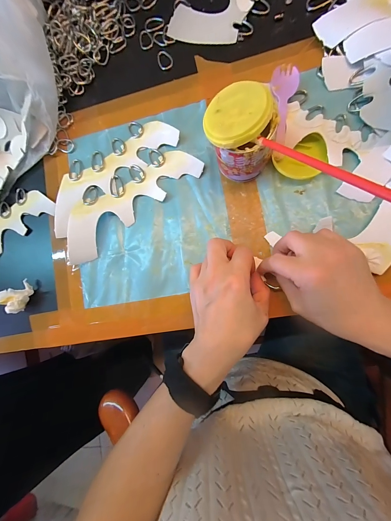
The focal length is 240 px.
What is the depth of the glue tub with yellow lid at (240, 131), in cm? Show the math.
Endpoints: (240, 81), (240, 182)
Real size ≈ 10.8 cm
Size in pixels = 182 - 81 = 101 px
Depth = focal length × real size / size in pixels = 240 × 10.8 / 101 = 25.7 cm
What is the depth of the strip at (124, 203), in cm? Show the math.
Endpoints: (67, 258), (195, 158)
Real size ≈ 21.8 cm
Size in pixels = √((195 - 67)² + (258 - 158)²) = 162 px
Depth = focal length × real size / size in pixels = 240 × 21.8 / 162 = 32.3 cm
